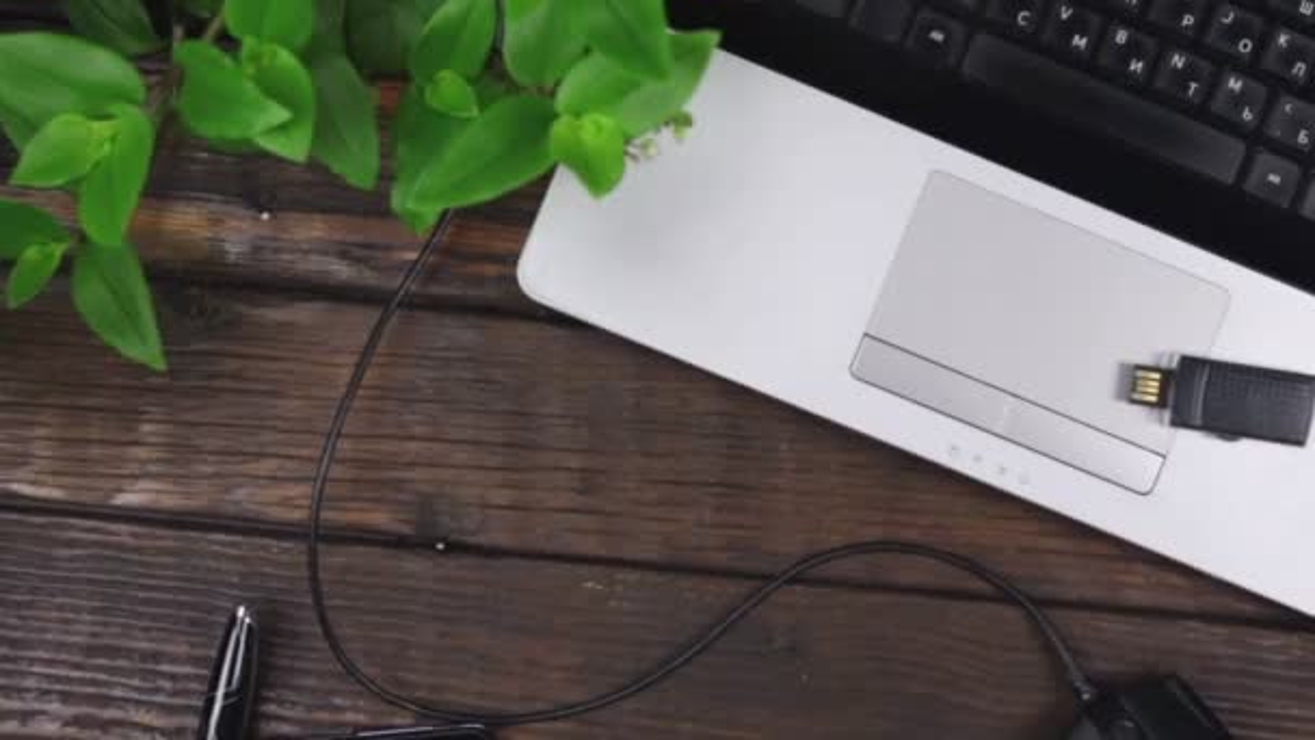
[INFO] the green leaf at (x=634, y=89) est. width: 0.9 inches
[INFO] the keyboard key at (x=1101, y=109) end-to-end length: 3.4 inches
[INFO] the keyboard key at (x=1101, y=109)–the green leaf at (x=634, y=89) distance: 5.6 inches
